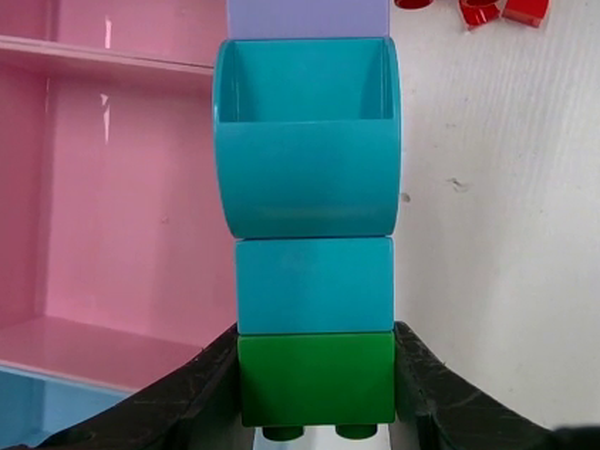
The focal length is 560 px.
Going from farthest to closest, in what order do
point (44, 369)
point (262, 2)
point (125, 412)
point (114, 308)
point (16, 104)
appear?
point (114, 308) → point (16, 104) → point (44, 369) → point (262, 2) → point (125, 412)

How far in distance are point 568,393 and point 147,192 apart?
256 millimetres

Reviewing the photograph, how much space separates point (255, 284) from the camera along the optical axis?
0.363ft

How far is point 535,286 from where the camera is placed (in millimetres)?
279

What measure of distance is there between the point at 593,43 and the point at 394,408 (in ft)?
0.77

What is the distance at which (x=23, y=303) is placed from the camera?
0.33 m

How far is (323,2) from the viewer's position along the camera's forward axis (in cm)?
11.1

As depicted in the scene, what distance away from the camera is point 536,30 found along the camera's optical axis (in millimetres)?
272

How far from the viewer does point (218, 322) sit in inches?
12.55

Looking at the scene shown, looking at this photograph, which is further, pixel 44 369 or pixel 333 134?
pixel 44 369

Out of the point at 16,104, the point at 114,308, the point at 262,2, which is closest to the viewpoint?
the point at 262,2

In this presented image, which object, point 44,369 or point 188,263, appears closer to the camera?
point 44,369

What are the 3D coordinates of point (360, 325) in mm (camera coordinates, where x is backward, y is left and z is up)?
(-110, -12, -20)

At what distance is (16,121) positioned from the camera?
311 millimetres

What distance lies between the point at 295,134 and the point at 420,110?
20.7 centimetres

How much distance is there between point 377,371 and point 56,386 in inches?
11.72

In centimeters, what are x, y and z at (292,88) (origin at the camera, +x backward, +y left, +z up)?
(-11.0, 0.1, 2.6)

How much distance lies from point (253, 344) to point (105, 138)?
0.25 m

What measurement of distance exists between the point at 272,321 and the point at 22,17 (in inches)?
10.73

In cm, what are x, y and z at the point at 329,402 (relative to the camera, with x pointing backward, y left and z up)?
(-11.2, -0.6, -3.7)

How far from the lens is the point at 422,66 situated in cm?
28.6

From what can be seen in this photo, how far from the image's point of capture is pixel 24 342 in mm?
297

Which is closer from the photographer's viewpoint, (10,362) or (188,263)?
(10,362)
